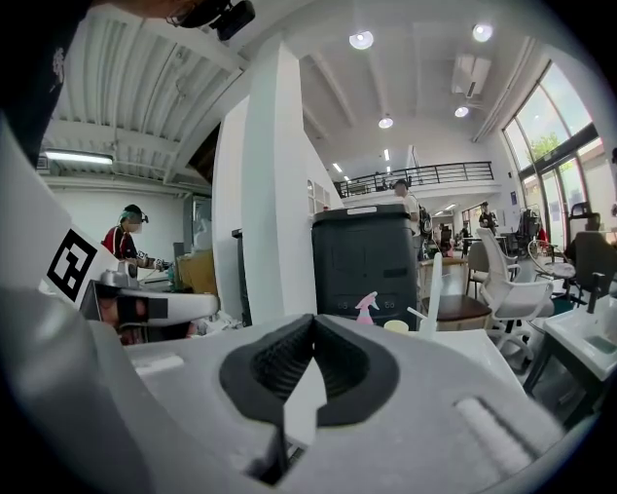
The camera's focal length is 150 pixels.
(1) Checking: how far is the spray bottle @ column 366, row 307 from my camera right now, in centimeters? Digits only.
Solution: 47.6
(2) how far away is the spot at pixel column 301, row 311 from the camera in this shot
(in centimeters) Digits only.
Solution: 60.5
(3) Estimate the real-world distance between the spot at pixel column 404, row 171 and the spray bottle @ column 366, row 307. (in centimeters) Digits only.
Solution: 620.3
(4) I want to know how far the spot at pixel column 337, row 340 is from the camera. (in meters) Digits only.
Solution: 0.074
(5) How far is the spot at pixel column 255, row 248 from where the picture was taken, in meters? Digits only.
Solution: 0.565
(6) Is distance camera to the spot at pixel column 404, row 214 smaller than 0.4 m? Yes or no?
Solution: No
